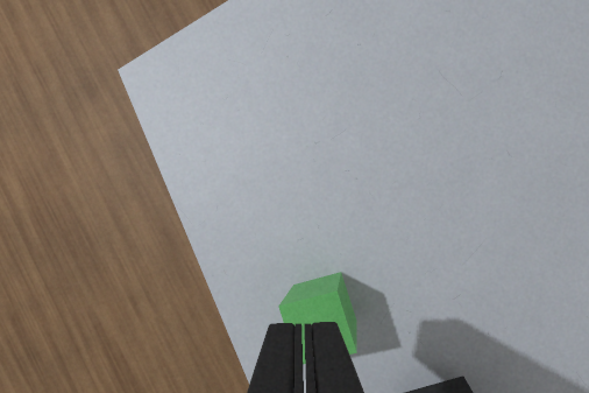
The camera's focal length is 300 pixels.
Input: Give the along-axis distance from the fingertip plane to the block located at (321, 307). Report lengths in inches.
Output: ~1.7 in
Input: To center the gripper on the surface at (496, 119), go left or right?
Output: Right
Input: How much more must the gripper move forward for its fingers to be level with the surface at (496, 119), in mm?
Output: ~79 mm
